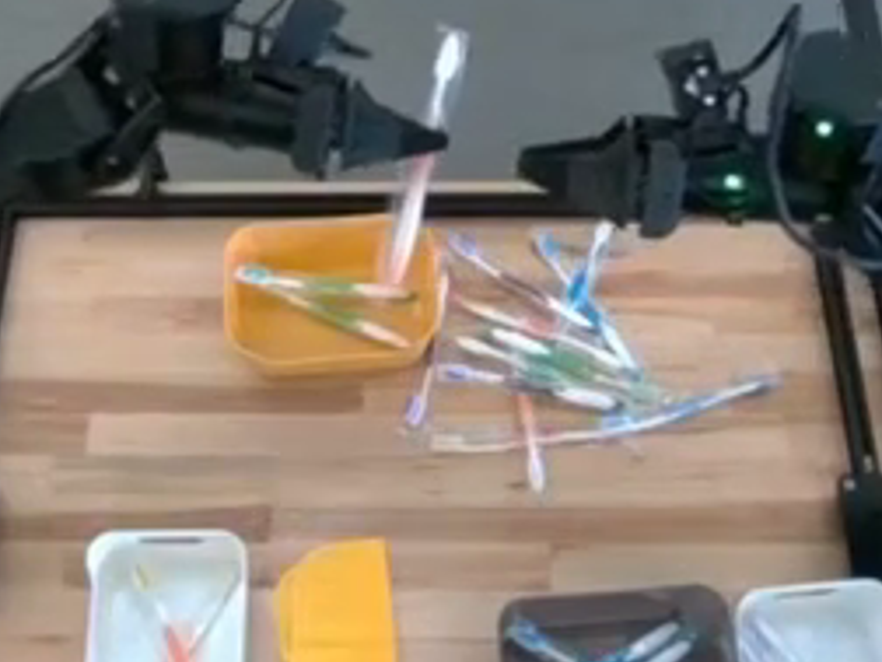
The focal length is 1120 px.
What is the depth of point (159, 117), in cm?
72.0
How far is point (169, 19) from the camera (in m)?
0.68
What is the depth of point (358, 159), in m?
0.76
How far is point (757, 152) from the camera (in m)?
0.70
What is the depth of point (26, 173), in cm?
71.3
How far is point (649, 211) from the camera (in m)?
0.65
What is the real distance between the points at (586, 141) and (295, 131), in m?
0.21
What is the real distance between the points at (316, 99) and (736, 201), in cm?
27.3
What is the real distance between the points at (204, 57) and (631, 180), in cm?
28.1
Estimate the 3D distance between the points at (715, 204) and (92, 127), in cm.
40.2
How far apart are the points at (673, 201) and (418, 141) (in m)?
0.20
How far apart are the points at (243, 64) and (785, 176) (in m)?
0.36
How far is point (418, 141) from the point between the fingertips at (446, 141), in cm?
2.2
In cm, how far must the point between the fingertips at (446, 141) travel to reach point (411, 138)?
2.7
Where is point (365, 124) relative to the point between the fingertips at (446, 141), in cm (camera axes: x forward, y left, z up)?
-1.7, 5.6, 0.9
